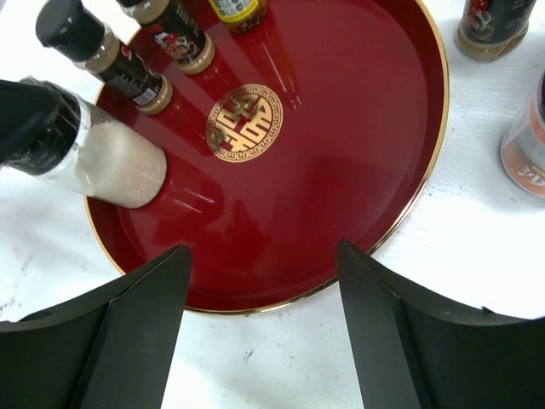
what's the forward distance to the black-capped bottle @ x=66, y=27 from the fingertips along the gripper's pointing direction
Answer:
About 6.0 in
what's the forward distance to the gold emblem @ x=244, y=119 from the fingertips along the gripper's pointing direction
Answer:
About 6.0 in
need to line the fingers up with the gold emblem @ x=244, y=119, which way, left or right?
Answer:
Left
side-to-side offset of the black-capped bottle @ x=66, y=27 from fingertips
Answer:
5.2 in left
